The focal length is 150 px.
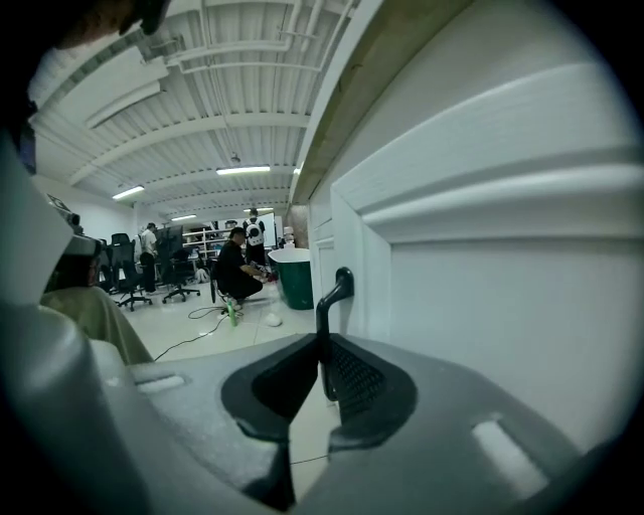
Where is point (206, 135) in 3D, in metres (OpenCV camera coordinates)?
(-2.203, -2.297, 1.972)

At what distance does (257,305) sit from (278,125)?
111.26 inches

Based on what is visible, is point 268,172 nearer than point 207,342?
No

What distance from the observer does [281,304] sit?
1.797 m

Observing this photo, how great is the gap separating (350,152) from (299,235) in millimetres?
3580

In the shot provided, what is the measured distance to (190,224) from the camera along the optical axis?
16.605 ft

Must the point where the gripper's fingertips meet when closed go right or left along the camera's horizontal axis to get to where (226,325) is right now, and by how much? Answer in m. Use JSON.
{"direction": "left", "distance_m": 0.914}

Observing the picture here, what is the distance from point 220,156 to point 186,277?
2725 millimetres

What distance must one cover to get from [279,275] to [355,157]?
1631 millimetres

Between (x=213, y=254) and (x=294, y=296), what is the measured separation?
18.516 feet

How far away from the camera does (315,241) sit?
36.1 cm

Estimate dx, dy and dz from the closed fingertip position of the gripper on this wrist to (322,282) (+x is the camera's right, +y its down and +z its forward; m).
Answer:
(0.005, 0.005, 0.234)

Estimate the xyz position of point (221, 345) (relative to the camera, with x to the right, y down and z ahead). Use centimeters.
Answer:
(-75.7, 66.2, 91.2)

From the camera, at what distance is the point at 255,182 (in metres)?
4.302

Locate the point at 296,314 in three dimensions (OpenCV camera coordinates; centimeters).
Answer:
(-27.8, 58.9, 148.2)

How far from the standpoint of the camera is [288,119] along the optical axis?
2006mm

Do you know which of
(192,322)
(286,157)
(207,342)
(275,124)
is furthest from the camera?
(286,157)

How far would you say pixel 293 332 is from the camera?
112.1cm

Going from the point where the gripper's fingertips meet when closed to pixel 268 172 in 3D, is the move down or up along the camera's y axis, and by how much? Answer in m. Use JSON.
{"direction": "up", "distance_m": 2.456}

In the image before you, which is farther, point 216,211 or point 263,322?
point 216,211

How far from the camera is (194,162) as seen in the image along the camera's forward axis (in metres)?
2.598

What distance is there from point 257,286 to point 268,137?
2851 mm

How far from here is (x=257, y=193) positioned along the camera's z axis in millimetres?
4911

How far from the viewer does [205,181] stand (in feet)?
11.651

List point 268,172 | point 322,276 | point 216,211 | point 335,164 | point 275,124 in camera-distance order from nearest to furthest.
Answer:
point 335,164 → point 322,276 → point 275,124 → point 268,172 → point 216,211

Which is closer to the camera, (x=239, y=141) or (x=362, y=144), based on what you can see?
(x=362, y=144)

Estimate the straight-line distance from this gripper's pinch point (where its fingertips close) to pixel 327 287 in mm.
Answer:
202
